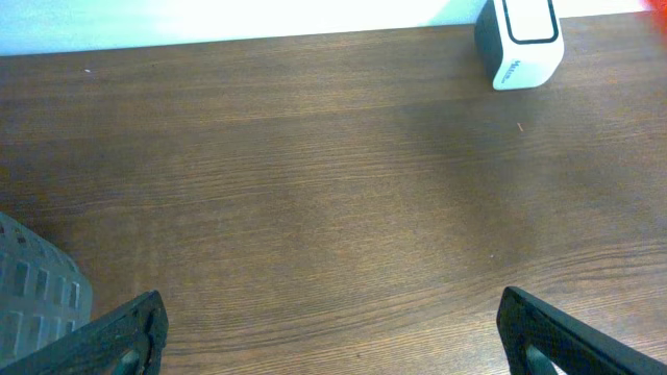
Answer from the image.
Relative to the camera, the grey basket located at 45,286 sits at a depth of 26 cm.
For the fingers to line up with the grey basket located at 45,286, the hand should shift 22 cm left.
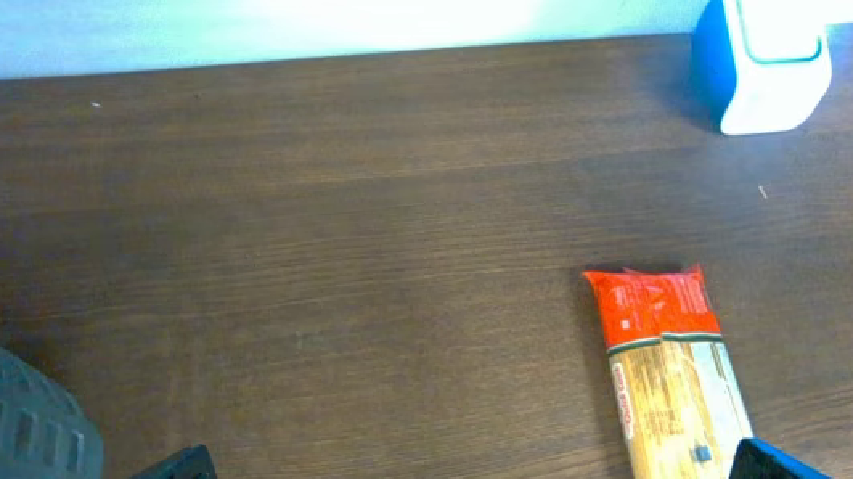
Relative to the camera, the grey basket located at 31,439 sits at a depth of 26 cm.
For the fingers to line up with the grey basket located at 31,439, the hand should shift 22 cm left.
